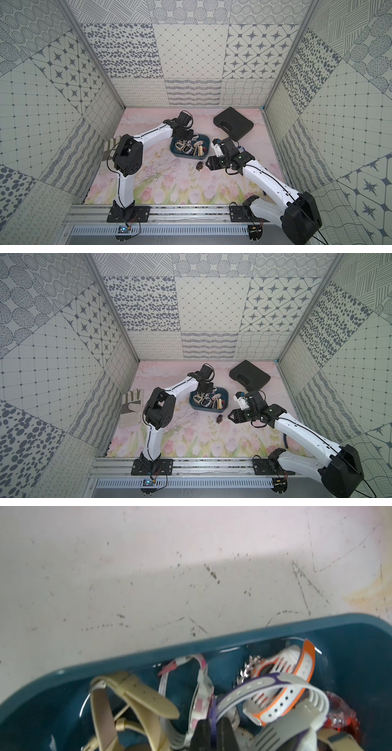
* **further back: the spot at pixel (290, 530) or the spot at pixel (70, 710):** the spot at pixel (290, 530)
* **the spot at pixel (177, 706) distance to camera:** 15 cm
* **point-to-point distance the spot at pixel (70, 710)–the spot at pixel (290, 530):** 22 cm
* **camera depth of the spot at pixel (235, 563):** 16 cm
* **the spot at pixel (10, 554) depth (from camera):** 14 cm
* **the spot at pixel (103, 591)–the spot at pixel (177, 706) distance:** 10 cm
* **the spot at pixel (162, 584) observed depth:** 15 cm
* **sensor-to-spot at pixel (103, 591) distance:** 15 cm
